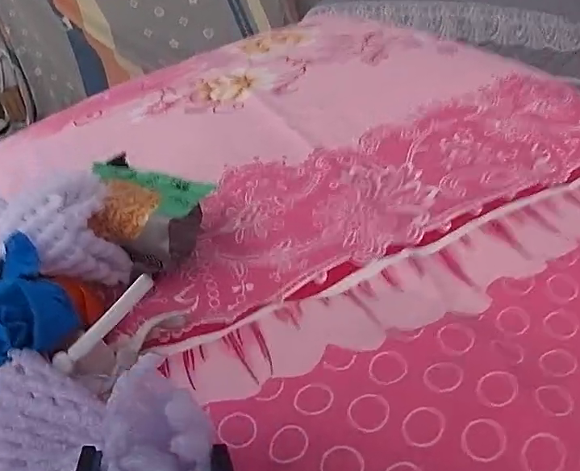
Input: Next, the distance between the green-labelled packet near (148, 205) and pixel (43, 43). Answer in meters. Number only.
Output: 2.524
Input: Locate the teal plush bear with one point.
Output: Not in view.
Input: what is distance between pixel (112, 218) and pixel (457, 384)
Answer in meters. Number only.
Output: 0.163
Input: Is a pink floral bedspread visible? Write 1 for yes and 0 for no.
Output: 1
